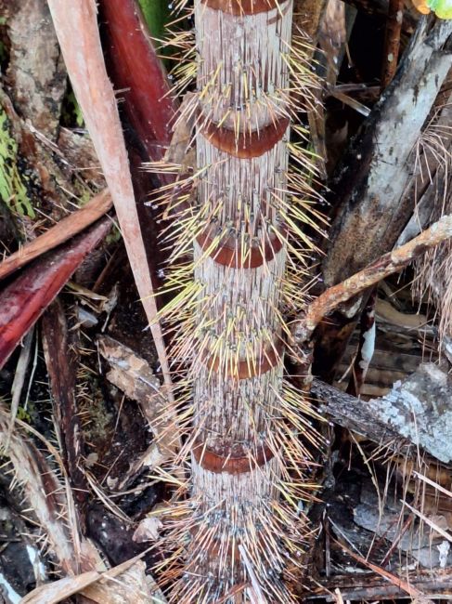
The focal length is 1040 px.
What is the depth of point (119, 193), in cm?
112.5
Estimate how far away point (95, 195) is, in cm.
124.1
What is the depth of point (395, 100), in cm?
114.0
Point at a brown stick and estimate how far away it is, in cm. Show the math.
Location: (66, 399)
Opposite edges: (57, 298), (83, 529)
Size in the image = √((83 - 57)² + (529 - 298)²) = 232 px
Actual size ≈ 29.0 cm
Distance = focal length × actual size / size in the image = 1040 × 29.0 / 232 = 130.0 cm
